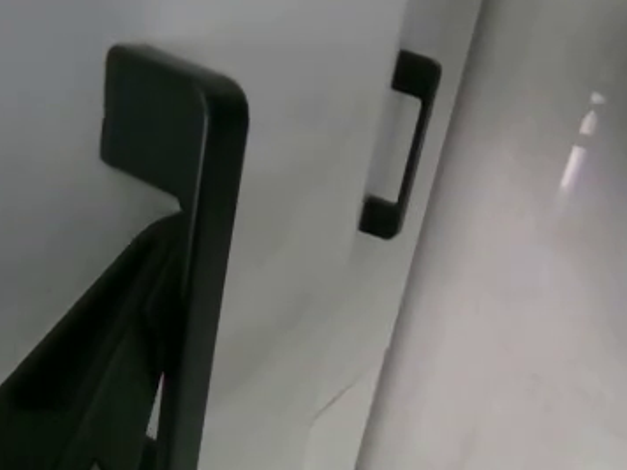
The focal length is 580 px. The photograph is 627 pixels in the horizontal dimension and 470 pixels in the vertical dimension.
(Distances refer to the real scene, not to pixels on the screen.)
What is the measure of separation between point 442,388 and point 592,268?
177 mm

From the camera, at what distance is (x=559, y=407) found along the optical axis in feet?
1.554

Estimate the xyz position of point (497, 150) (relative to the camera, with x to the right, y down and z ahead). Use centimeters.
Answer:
(15.1, -6.8, 45.9)

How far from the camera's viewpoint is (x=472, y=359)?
502mm

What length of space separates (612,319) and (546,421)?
11.1cm

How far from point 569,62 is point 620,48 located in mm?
36

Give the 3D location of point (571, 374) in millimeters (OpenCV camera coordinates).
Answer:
(222, 120, 464)

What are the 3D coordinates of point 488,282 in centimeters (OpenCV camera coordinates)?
(15.3, 4.2, 48.3)

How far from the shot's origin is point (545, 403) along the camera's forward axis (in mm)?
477

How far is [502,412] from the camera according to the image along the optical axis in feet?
1.627

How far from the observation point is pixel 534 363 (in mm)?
475

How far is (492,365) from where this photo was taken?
49.3 centimetres

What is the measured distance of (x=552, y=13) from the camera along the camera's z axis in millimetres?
421

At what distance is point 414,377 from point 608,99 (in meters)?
0.297

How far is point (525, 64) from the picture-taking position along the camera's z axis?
437mm

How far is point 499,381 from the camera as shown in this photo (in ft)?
1.615
